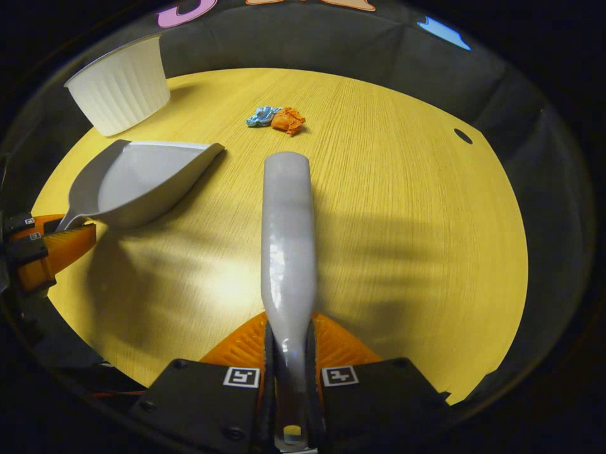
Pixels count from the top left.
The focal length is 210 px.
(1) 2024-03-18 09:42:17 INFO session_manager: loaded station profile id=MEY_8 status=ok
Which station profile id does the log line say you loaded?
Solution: MEY_8
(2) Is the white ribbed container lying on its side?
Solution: No, it's upright.
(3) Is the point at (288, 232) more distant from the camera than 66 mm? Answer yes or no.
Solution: Yes.
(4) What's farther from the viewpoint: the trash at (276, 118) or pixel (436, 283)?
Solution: The trash at (276, 118).
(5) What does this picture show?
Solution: It shows a wood-grain table with a grey dustpan, a white container and small crumpled scraps, seen past a gripper holding a long grey tool.
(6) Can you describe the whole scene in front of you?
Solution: A yellowish wood-grain table holds a white ribbed container and two small crumpled pieces, one blue and one orange. A gripper with orange fingers holds a long grey tool upright in the middle of the view, while another orange gripper at the left holds a grey dustpan. Dark material surrounds the table.
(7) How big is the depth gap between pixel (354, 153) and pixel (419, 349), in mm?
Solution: 74 mm.
